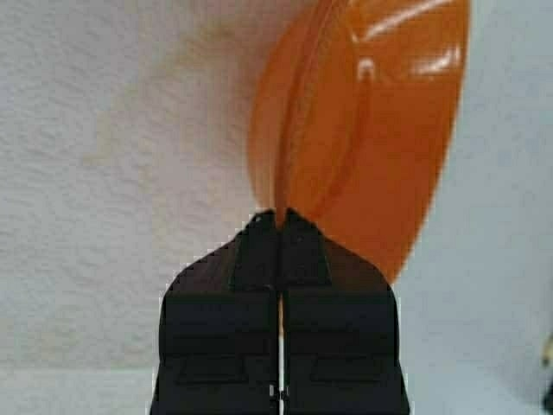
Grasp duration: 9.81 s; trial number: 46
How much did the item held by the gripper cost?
Can't tell from the photo.
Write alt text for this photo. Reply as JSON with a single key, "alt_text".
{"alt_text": "A black robotic gripper holding the rim of a glossy orange bowl-like object over a pale surface"}
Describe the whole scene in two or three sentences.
A black two-fingered gripper reaches up from the bottom of the picture and closes on the rim of a shiny orange, bowl-like object. The object is tilted over a pale, textured surface, with a smooth light area to the right. A small, blurry dark and yellowish thing is partly visible at the right edge.
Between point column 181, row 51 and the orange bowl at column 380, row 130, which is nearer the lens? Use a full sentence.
Looking at the orange bowl at column 380, row 130 and point column 181, row 51, what sits nearer the lens is point column 181, row 51.
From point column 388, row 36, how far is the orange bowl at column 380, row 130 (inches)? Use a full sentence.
The real-world distance between point column 388, row 36 and the orange bowl at column 380, row 130 is approximately 1.7 inches.
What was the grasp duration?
The grasp duration was 9.81 s.
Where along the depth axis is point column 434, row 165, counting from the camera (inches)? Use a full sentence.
The z-distance from the camera to point column 434, row 165 is 10.4 inches.
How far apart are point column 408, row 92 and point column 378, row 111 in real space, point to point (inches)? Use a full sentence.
The distance from point column 408, row 92 to point column 378, row 111 is 0.6 inches.
